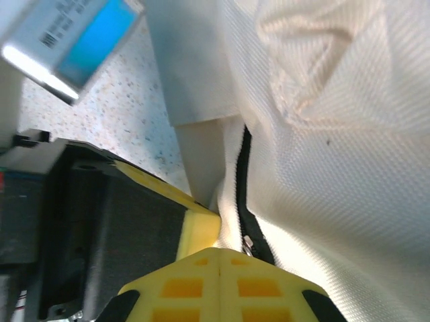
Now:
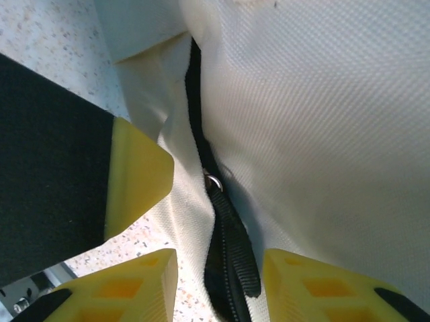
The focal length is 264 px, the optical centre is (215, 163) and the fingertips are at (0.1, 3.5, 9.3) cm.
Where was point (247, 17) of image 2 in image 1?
[299, 140]
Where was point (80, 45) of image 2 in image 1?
[141, 95]
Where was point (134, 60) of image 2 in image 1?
[191, 126]
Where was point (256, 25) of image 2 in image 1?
[308, 152]
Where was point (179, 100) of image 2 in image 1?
[229, 171]
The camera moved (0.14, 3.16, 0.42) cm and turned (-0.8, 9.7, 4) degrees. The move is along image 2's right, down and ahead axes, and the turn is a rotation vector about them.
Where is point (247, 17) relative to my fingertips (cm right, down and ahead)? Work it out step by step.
Match in image 1: (299, 140)
Lens distortion: small
Without the rotation = (299, 140) rotated by (0.8, -9.7, -4) degrees = (250, 133)
Parallax in y = 133 - 17 = 116 px
Pixels from centre = 133 - 163 = -30 px
Depth = (focal length * move down - pixels from centre * move ahead) / parallax = (264 * 3.16 - (-30) * 0.42) / 116 = (834.24 - (-12.6)) / 116 = 846.84 / 116 = 7.3 cm
Right of the camera = (x - centre x) * depth / focal length = (247 - 215) * 7.3 / 264 = 0.9 cm
Down from the camera = (y - centre y) * depth / focal length = (17 - 163) * 7.3 / 264 = -4.0 cm
From the fingertips = (right, down, depth) - fingertips = (0.9, -4.0, 7.3) - (0.1, 3.5, 9.3) = (0.8, -7.5, -2.0) cm
Would closing now pinch that exact spot? no
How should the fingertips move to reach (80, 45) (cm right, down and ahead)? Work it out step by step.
Match in image 1: (141, 95)
Lens distortion: small
Without the rotation = (141, 95) rotated by (0.8, -9.7, -4) degrees = (84, 94)
Parallax in y = 94 - 45 = 49 px
Pixels from centre = 94 - 163 = -69 px
Depth = (focal length * move down - pixels from centre * move ahead) / parallax = (264 * 3.16 - (-69) * 0.42) / 49 = (834.24 - (-28.98)) / 49 = 863.22 / 49 = 17.6 cm
Right of the camera ≈ -9.2 cm
Down from the camera ≈ -8.0 cm
From the fingertips = (right, down, depth) - fingertips = (-9.2, -8.0, 17.6) - (0.1, 3.5, 9.3) = (-9.3, -11.5, 8.3) cm
Would closing now pinch that exact spot? no
